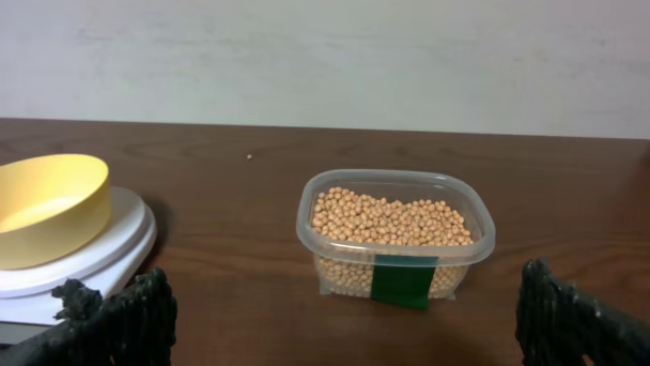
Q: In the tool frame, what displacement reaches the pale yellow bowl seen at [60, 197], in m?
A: left by 0.269 m, then down by 0.080 m, then forward by 0.220 m
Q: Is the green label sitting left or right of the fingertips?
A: right
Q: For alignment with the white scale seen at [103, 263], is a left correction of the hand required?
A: yes
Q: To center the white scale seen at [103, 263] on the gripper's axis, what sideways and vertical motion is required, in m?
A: left by 0.198 m, then down by 0.111 m
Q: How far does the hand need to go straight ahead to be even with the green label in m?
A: 0.146 m
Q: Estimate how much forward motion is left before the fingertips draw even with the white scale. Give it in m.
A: 0.159 m
